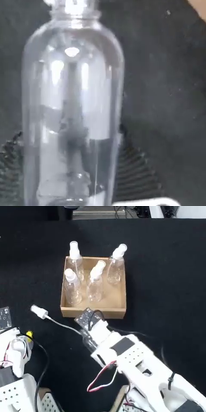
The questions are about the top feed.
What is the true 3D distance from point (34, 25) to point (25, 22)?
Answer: 5mm
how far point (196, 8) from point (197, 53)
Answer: 21mm
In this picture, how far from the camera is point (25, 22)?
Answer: 117mm
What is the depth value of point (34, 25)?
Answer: 118mm
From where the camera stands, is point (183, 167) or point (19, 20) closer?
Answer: point (19, 20)
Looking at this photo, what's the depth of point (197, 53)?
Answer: 129mm
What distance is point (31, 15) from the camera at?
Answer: 117mm
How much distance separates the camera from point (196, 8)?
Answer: 123mm
